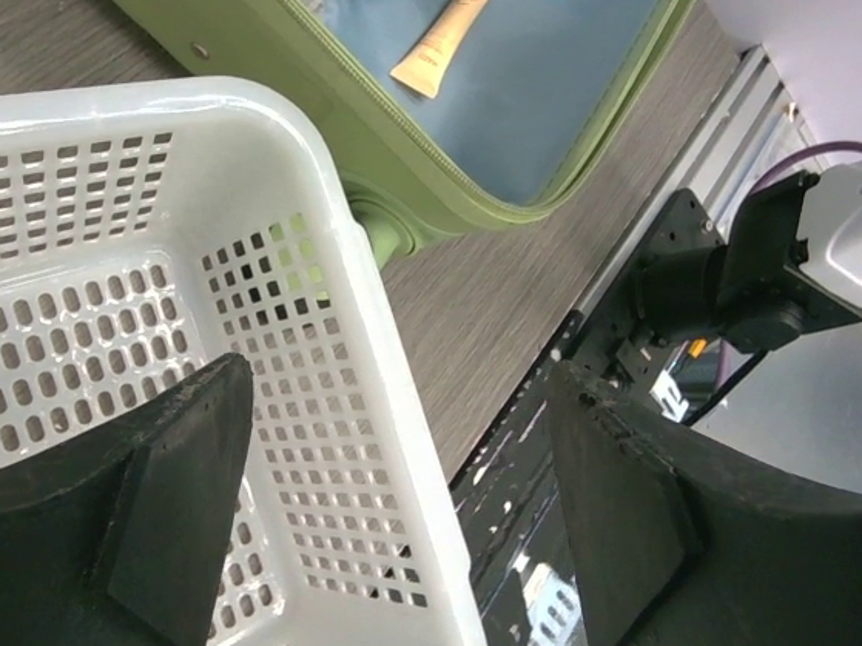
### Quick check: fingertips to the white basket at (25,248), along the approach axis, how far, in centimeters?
9.9 centimeters

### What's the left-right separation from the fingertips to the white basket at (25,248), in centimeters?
14.9 centimeters to the left

